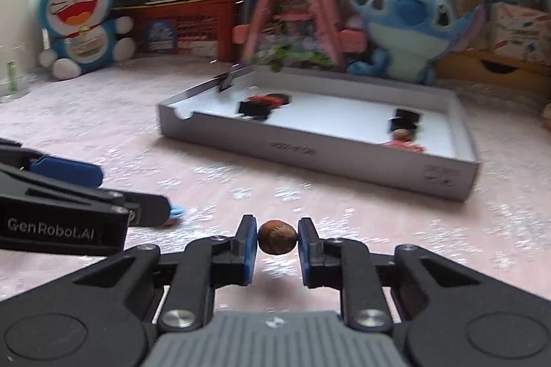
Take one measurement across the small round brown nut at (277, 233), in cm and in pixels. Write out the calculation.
Real size ≈ 1.5 cm
Opposite edges: (277, 219), (277, 255)
Apparent size = 255 - 219 = 36 px
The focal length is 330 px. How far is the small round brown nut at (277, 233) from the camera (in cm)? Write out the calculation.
Distance from the camera = focal length × real size / apparent size = 330 × 1.5 / 36 = 13.8 cm
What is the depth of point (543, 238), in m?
0.185
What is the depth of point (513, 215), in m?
0.214
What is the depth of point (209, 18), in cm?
63.2
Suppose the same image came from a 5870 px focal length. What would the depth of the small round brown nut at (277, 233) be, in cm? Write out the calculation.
Distance from the camera = focal length × real size / apparent size = 5870 × 1.5 / 36 = 244.6 cm
